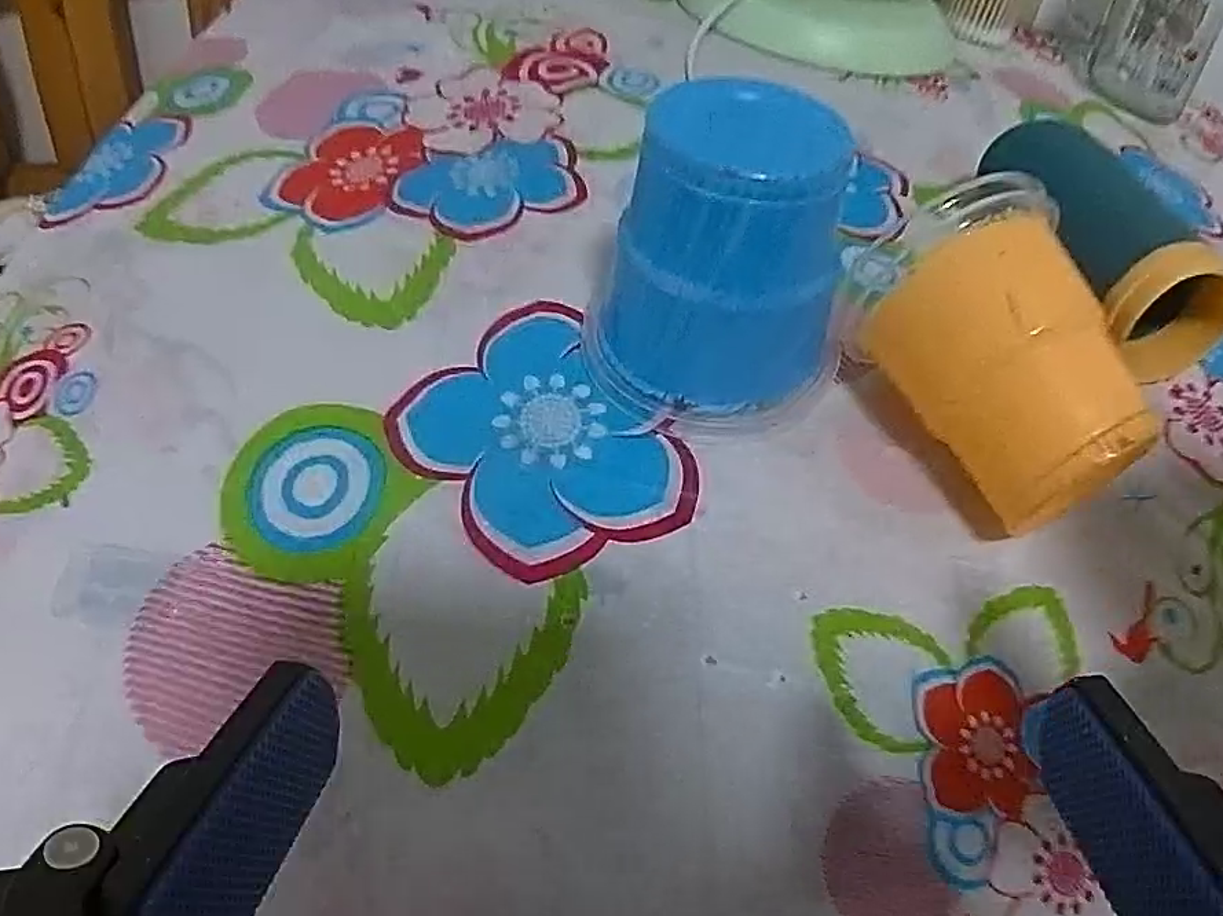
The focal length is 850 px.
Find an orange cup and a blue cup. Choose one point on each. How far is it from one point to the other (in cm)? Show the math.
Orange cup: at (998, 344), depth: about 20.3 cm
Blue cup: at (714, 314), depth: about 21.3 cm
Gap across the image: about 7.2 cm
Depth gap = 21.3 - 20.3 = 1.0 cm
Total distance = sqrt(gap across the image^2 + depth gap^2) = sqrt(7.2^2 + 1.0^2) = 7.3 cm
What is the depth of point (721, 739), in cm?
18.0
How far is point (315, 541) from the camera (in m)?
0.196
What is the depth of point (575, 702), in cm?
18.1
